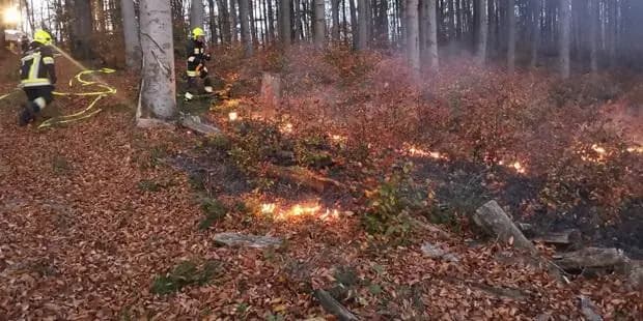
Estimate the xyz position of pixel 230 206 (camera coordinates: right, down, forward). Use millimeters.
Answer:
(-1309, 666, 7117)

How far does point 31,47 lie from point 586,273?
11418 millimetres

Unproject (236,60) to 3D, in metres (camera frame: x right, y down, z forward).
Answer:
(-3.00, -3.55, 17.52)

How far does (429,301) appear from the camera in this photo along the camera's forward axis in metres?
5.11

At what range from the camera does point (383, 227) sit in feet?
21.6

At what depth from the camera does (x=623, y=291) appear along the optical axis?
5.62 metres

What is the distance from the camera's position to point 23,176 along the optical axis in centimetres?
839

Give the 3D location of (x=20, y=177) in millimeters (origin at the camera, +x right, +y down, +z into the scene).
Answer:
(-5094, 289, 8344)

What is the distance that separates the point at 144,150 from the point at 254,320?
5.46 meters

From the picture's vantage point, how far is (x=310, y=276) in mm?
5297

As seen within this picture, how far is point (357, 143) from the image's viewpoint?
29.3ft

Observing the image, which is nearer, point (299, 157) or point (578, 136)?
point (299, 157)

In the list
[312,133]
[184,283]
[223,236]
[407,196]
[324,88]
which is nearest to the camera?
[184,283]

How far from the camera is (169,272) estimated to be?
5.61 m

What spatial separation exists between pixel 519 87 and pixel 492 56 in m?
13.7

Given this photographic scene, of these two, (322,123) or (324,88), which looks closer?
(322,123)

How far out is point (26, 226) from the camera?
22.1 feet

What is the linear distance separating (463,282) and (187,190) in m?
4.44

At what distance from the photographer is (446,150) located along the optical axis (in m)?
9.91

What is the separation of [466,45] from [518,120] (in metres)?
22.7

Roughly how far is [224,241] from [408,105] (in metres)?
7.42

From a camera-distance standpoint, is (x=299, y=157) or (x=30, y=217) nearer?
(x=30, y=217)

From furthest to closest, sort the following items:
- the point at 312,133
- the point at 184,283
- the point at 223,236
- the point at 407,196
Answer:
the point at 312,133 > the point at 407,196 > the point at 223,236 > the point at 184,283
